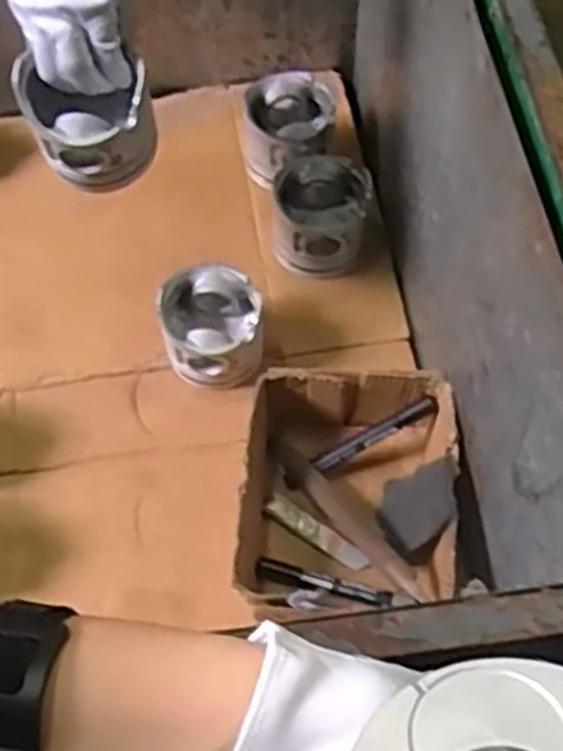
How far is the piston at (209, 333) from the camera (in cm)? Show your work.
Edges: (209, 264), (210, 387)
Physical size ≈ 11.5 cm
Size in the image = √((210 − 209)² + (387 − 264)²) = 123 px
Focal length ≈ 900 px
Distance from the camera = focal length × physical size / size in the image = 900 × 11.5 / 123 = 84.1 cm
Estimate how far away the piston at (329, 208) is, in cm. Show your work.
Edges: (325, 154), (325, 278)
Physical size ≈ 12.2 cm
Size in the image = 278 − 154 = 124 px
Distance from the camera = focal length × physical size / size in the image = 900 × 12.2 / 124 = 88.5 cm
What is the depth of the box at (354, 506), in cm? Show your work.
Edges: (344, 371), (344, 613)
Physical size ≈ 20.7 cm
Size in the image = 613 − 371 = 242 px
Distance from the camera = focal length × physical size / size in the image = 900 × 20.7 / 242 = 77.0 cm
